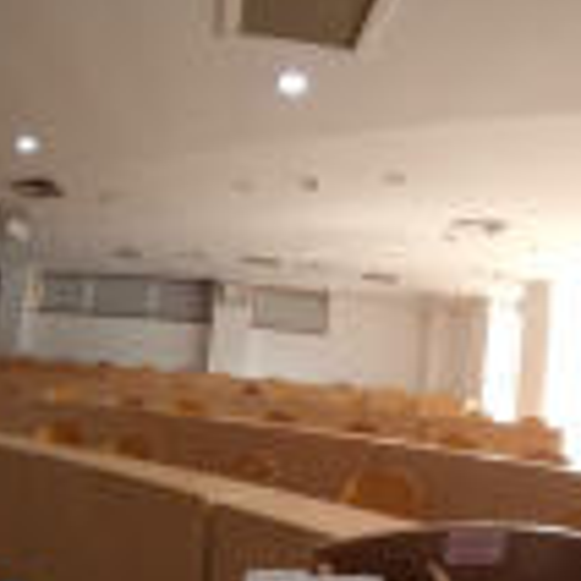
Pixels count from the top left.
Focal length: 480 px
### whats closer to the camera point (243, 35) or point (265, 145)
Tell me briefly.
Point (243, 35) and point (265, 145) differ in depth, and the closer of them is point (243, 35).

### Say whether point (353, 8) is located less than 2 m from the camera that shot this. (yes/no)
yes

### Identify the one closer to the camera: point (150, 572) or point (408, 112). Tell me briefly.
From the camera's viewpoint, the closer of point (150, 572) and point (408, 112) is point (150, 572).

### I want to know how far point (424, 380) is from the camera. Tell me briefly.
Seen from the camera, point (424, 380) lies at a depth of 6.80 m.

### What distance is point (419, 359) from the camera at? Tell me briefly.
Point (419, 359) appears at a camera distance of 6.88 m.

